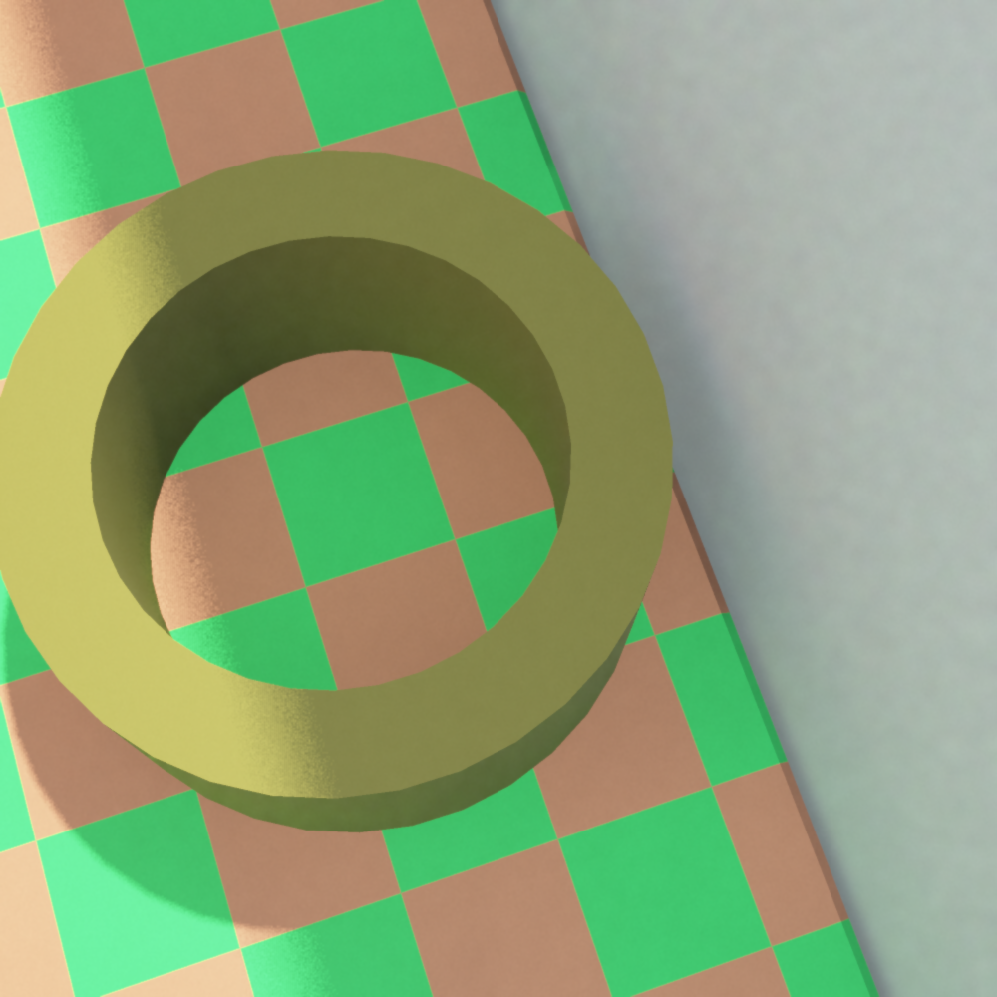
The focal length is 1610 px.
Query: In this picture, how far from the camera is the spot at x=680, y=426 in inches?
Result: 11.7
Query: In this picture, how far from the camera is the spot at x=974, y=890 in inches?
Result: 8.5
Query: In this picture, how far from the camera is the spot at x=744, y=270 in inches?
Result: 9.1
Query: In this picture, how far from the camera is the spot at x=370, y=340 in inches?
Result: 12.1
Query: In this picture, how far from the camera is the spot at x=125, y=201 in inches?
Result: 12.6
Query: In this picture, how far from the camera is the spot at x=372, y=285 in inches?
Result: 11.2
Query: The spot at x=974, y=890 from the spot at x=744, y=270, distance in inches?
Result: 3.6
